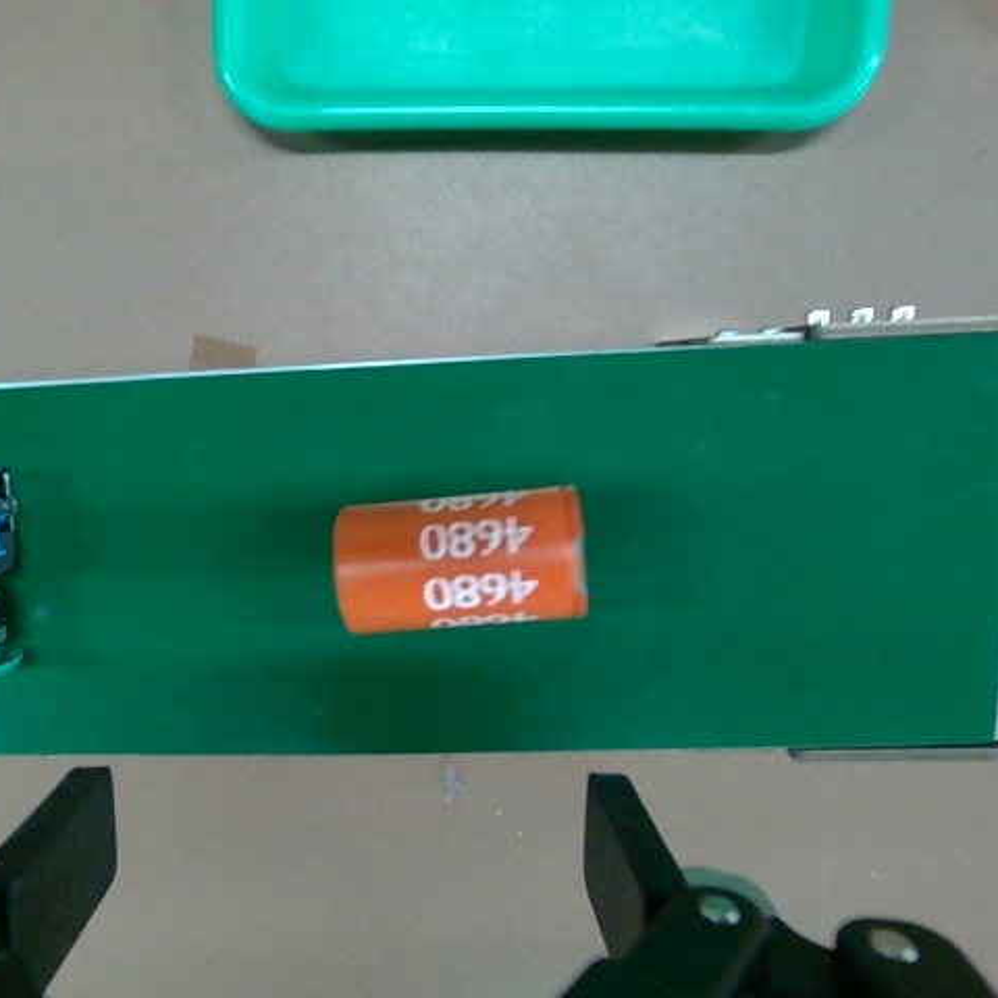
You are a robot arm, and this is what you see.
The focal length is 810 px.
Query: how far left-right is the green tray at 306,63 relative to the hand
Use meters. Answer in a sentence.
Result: It comes to 0.03 m left.
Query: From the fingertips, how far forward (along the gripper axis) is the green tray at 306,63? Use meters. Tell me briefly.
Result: About 0.19 m along the axis.
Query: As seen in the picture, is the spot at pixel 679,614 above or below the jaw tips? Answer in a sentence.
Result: The spot at pixel 679,614 appears above the jaw tips in the picture.
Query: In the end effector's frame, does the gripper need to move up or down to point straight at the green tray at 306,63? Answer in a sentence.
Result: You'd move up.
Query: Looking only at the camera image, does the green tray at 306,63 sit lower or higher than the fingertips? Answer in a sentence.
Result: In the camera image, the green tray at 306,63 appears higher than the fingertips.
